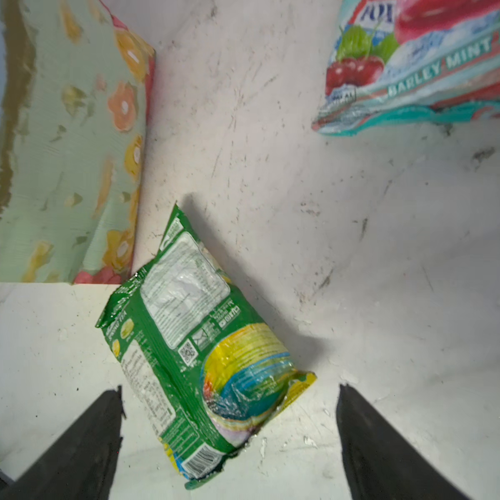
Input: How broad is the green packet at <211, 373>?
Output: 0.145 m
